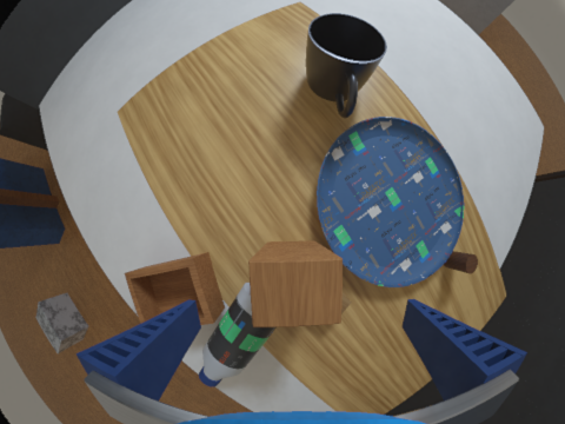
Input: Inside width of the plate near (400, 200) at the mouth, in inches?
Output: 8.4
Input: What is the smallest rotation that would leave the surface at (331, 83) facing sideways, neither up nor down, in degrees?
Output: 4
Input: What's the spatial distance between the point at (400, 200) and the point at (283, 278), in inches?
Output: 8.1
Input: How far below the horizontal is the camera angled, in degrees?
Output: 87
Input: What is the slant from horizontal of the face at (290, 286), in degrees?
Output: 0
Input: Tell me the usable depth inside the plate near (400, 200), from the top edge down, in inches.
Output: 0.6
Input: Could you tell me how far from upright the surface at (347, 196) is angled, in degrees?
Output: 90
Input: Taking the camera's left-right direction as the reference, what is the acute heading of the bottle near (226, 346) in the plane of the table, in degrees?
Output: 56
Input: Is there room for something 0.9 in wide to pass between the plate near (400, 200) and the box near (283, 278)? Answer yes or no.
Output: no
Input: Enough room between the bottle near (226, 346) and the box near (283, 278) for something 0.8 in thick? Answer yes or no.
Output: no
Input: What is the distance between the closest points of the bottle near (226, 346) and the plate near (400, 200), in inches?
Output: 3.2
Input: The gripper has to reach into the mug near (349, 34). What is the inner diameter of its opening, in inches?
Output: 3.3
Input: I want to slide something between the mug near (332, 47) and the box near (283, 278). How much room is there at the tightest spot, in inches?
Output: 5.5
